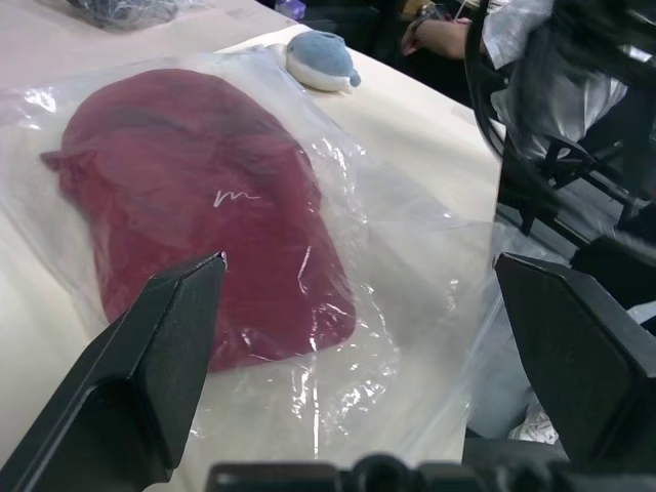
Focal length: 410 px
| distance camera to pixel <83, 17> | 0.436 meters |
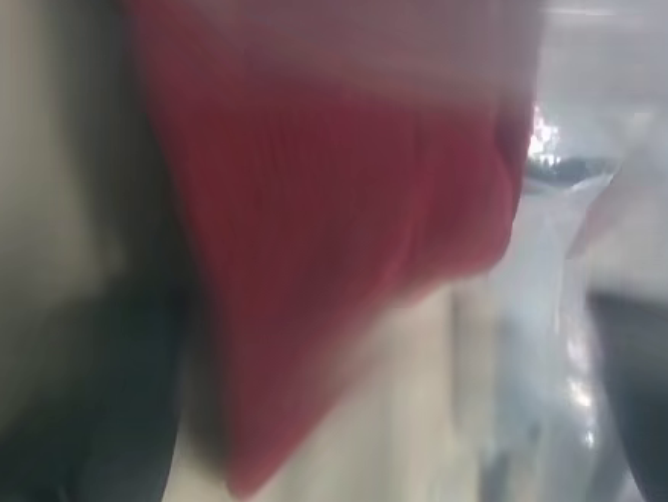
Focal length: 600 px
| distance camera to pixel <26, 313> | 0.078 meters |
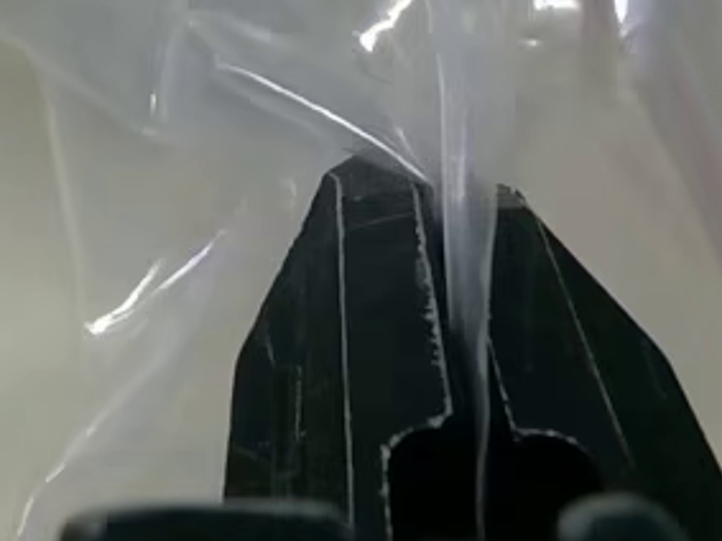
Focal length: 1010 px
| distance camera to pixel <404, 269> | 0.080 meters |
